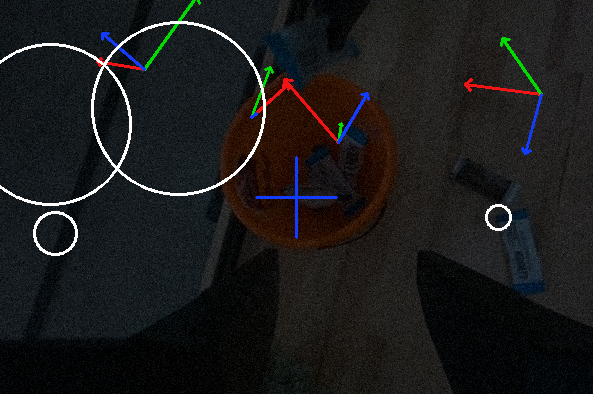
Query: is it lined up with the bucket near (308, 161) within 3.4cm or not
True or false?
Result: false
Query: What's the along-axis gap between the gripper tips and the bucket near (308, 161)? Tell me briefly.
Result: It's 33cm.
